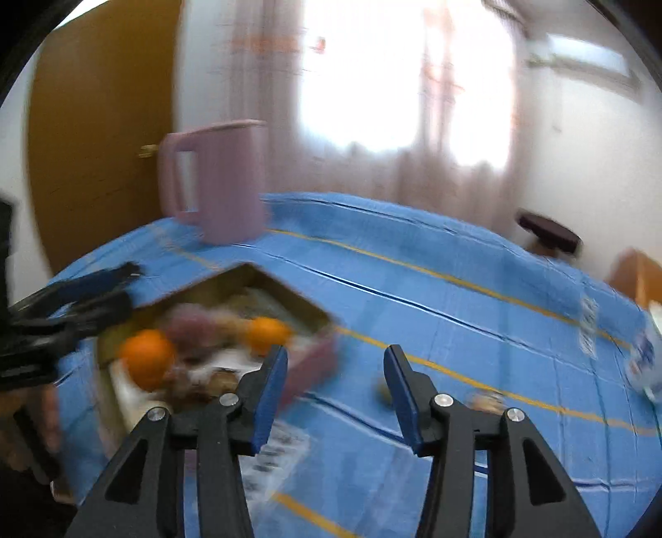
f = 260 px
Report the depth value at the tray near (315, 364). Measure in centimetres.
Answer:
18.6 cm.
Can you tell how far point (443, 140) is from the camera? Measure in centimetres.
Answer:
122.4 cm.
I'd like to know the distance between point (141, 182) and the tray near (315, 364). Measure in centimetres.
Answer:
108.6 cm.
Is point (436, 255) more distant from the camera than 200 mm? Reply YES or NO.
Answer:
YES.
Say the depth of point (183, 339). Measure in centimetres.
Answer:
18.9 cm.
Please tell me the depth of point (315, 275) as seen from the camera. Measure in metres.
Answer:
0.339 m.
